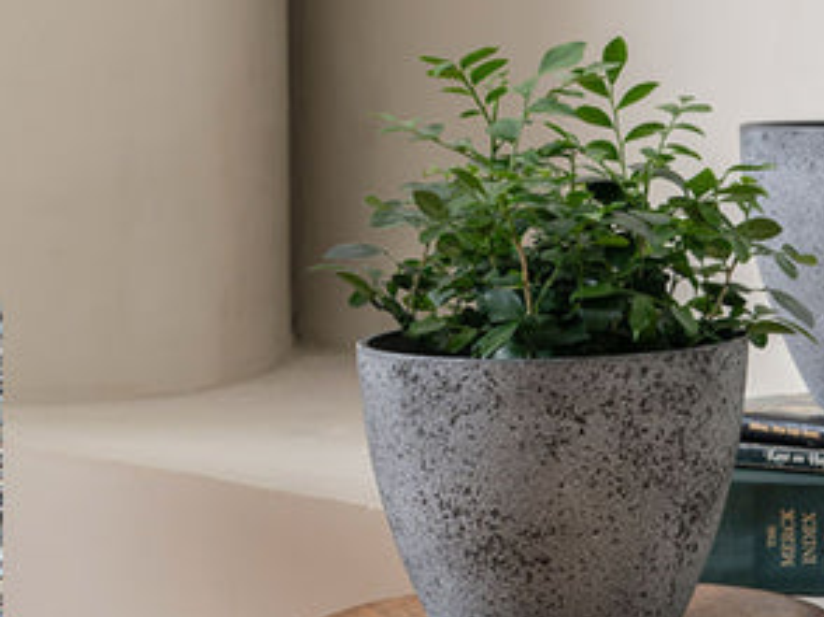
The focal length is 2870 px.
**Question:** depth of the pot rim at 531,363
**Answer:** ~140.6 centimeters

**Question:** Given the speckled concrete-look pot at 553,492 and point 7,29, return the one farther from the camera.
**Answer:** Point 7,29

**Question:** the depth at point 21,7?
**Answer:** ~222.6 centimeters

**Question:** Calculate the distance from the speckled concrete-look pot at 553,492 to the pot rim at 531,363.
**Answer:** ~6.5 centimeters

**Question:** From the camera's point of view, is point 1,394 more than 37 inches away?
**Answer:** Yes

